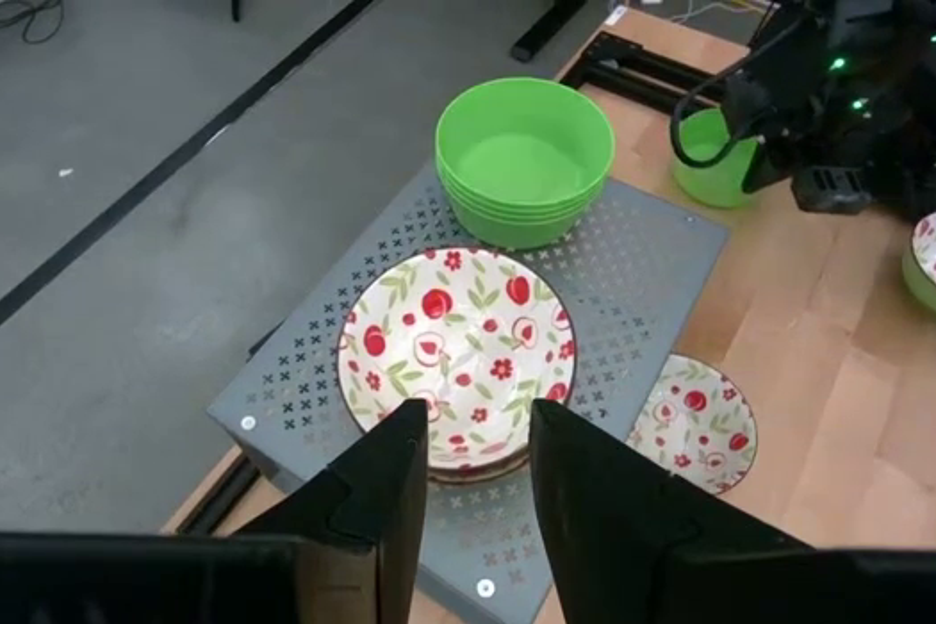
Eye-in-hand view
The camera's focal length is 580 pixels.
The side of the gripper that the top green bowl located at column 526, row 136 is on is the right.
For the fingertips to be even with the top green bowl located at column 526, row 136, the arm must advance 14.7 inches.
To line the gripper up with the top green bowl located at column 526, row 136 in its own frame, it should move 2.7 inches to the right and 1.7 inches up.
